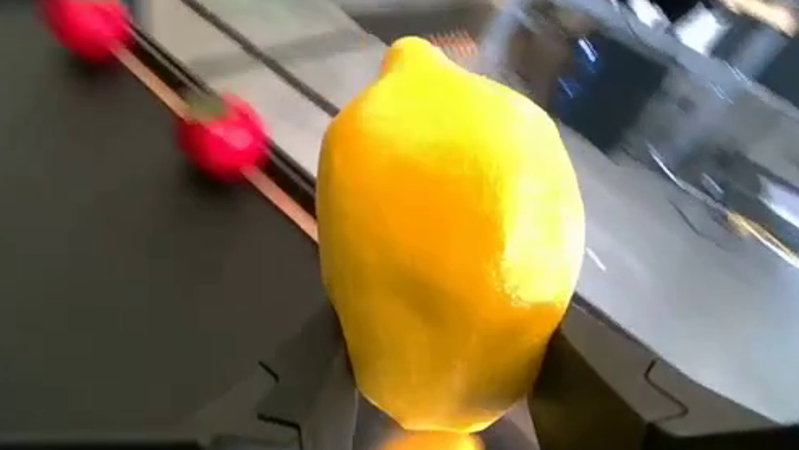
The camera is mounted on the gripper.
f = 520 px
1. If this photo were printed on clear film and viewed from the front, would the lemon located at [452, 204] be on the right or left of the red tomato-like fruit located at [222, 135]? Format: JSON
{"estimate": "right"}
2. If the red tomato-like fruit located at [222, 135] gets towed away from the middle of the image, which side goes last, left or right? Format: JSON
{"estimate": "right"}
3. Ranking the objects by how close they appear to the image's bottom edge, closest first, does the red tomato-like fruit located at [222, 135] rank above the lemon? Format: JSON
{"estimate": "no"}
